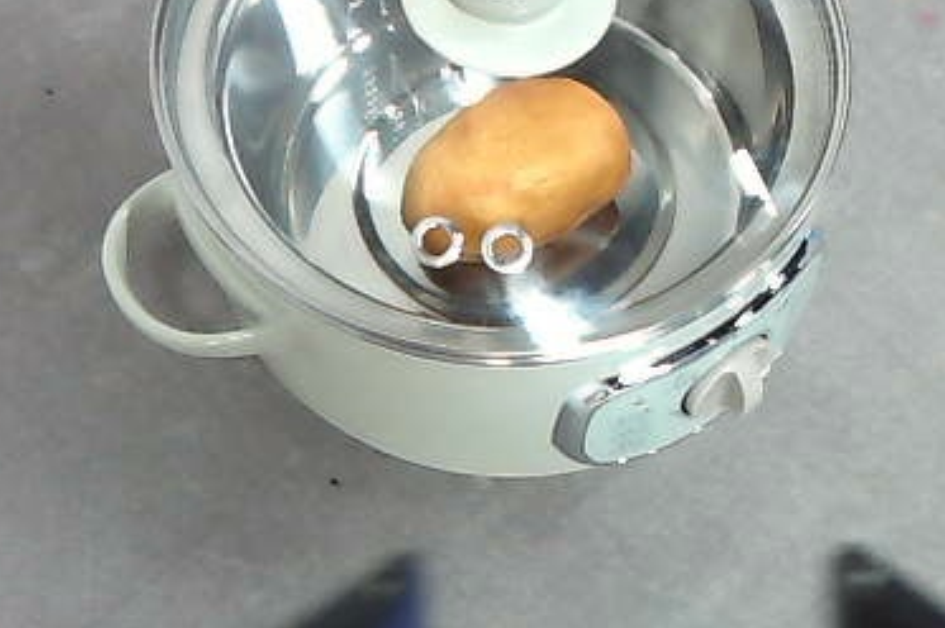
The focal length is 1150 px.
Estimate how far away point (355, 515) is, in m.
0.476
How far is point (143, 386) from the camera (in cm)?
49.1
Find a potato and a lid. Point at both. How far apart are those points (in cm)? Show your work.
Potato: at (538, 155), depth ~ 45.1 cm
Lid: at (497, 49), depth ~ 36.3 cm
Offset in the image plane ~ 1.9 cm
Depth offset = 45.1 - 36.3 = 8.8 cm
Total distance = sqrt(offset in the image plane**2 + depth offset**2) = sqrt(1.9**2 + 8.8**2) = 9.0 cm
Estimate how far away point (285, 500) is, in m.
0.476
